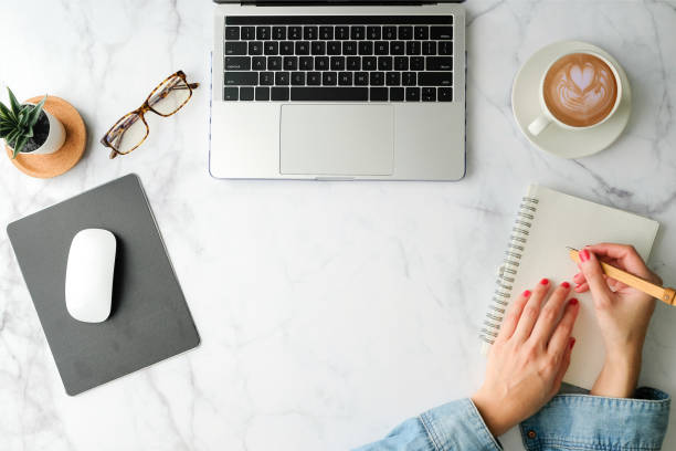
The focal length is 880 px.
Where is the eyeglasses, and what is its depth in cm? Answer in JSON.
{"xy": [155, 104], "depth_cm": 107.5}
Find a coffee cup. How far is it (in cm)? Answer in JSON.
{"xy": [578, 92], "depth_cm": 100.9}
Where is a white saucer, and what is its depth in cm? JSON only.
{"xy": [553, 132], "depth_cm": 104.0}
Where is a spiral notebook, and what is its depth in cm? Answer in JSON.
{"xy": [553, 262], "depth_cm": 103.0}
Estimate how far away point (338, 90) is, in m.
1.05
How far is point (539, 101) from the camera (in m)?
1.04
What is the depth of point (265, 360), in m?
1.05
